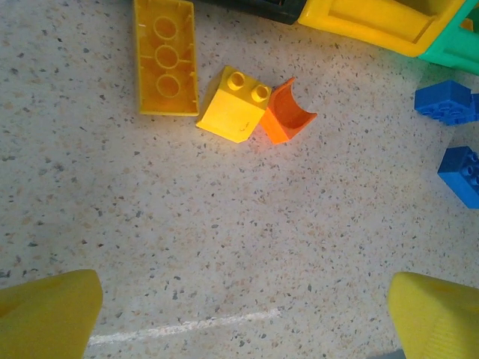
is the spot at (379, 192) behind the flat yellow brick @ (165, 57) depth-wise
yes
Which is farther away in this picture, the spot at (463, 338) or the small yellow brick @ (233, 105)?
the small yellow brick @ (233, 105)
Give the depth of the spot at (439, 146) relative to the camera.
around 289 mm
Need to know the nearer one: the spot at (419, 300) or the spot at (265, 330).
the spot at (419, 300)
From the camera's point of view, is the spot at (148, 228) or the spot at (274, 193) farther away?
the spot at (274, 193)
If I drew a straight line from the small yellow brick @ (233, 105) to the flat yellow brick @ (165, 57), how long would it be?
around 45 mm
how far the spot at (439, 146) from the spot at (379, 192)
around 99 mm
